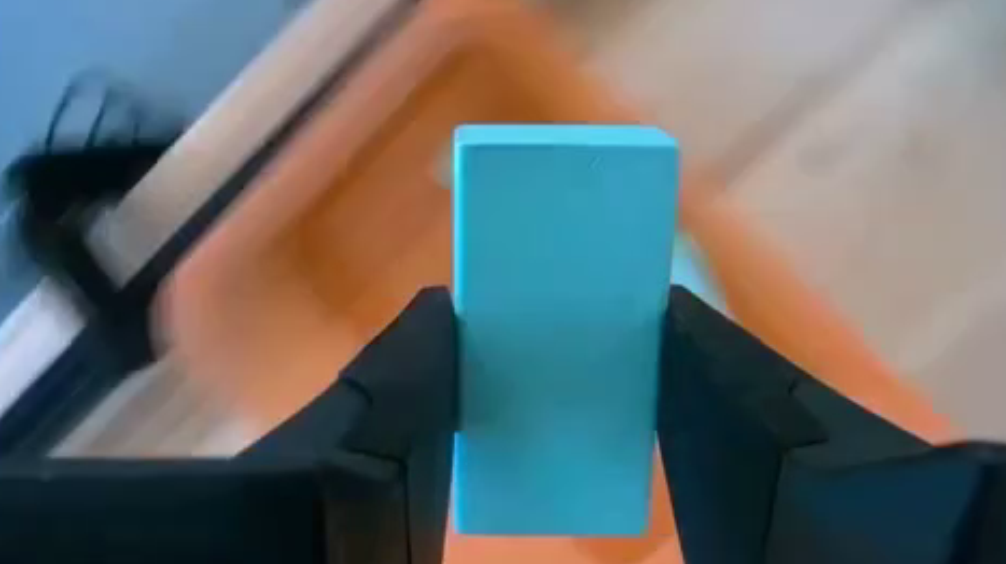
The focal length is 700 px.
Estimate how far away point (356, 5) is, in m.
0.223
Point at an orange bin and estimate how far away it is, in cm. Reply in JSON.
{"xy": [319, 252], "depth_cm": 24.2}
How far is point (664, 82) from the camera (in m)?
0.228
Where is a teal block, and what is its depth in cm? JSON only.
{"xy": [563, 188], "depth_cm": 9.0}
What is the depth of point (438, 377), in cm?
7.9
